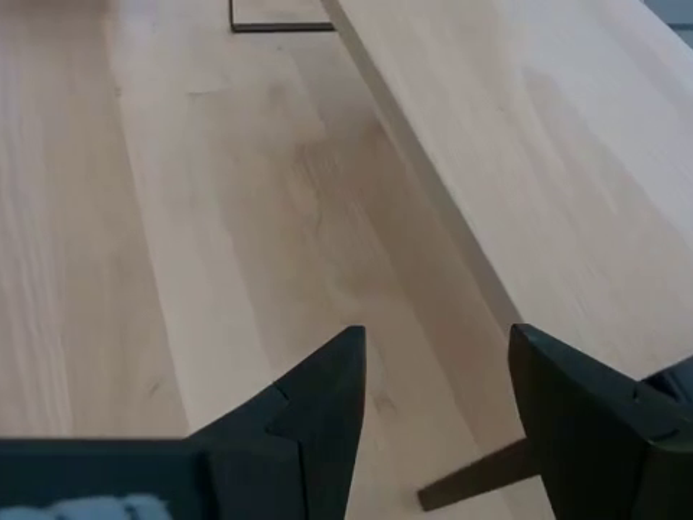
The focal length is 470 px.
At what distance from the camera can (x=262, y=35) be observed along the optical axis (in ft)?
1.366

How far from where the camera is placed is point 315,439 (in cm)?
6.3

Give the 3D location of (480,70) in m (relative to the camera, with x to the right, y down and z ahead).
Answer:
(0.056, -0.079, 0.191)

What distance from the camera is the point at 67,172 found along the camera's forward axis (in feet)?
1.001

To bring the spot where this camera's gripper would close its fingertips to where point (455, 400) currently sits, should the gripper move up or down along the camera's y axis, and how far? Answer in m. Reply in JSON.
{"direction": "down", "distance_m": 0.061}

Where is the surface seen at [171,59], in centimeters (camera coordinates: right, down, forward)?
(-13.6, -15.7, 37.9)

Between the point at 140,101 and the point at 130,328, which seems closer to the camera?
the point at 130,328

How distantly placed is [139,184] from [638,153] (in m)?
0.281

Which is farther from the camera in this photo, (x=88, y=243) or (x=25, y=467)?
(x=88, y=243)

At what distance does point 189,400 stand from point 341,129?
227 millimetres

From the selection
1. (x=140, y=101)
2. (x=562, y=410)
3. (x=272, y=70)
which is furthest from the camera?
(x=272, y=70)

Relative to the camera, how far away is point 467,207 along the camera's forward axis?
14.7 cm

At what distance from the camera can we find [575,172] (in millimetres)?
166

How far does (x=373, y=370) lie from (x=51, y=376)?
0.159 metres

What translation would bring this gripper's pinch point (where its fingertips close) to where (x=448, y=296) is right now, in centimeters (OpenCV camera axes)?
(4.5, 0.5, 18.9)

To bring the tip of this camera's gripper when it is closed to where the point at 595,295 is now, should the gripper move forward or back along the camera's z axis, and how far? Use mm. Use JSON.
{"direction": "forward", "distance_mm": 28}

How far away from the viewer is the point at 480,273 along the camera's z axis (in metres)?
0.142

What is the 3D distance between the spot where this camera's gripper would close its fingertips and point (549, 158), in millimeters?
99

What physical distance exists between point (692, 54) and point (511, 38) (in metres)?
0.117

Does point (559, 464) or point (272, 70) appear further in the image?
point (272, 70)

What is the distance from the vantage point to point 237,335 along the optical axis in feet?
0.861

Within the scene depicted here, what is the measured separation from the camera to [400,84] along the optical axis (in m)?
0.176

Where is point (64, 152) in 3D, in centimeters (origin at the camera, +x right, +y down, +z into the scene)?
(-17.9, -6.8, 31.4)

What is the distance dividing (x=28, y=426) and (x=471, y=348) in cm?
22.8

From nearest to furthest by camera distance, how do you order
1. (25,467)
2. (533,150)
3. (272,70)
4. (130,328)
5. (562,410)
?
(25,467), (562,410), (533,150), (130,328), (272,70)

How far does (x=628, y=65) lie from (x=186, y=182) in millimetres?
266

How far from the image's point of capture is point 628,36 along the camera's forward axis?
0.234 m
